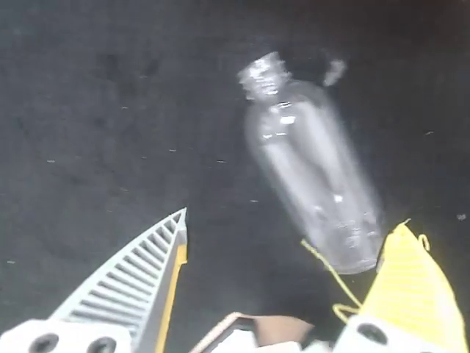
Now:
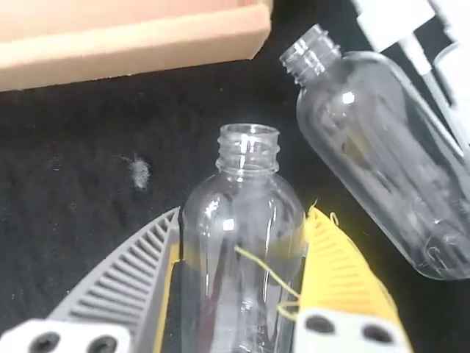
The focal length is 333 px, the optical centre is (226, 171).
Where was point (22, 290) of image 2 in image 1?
[182, 145]
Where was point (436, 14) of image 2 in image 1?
out of view
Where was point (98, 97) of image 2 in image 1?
out of view
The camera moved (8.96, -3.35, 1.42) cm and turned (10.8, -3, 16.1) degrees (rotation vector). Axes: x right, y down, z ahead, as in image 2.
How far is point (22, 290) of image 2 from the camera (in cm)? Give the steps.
Same point in image 1: (182, 145)
Lens distortion: small
Corrected for the turn = (182, 145) rotated by (-10.8, 3, -16.1) degrees = (203, 218)
Shift in x = 203 - 22 = 181 px
Pixels from centre = 203 - 226 = -23 px
Depth = (focal length * move right - pixels from centre * move ahead) / shift = (333 * 8.96 - (-23) * 1.42) / 181 = (2983.68 - (-32.66)) / 181 = 3016.34 / 181 = 16.7 cm
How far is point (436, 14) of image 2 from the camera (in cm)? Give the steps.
Same point in image 1: out of view, so can't triangulate
Estimated depth ≈ 13.8 cm
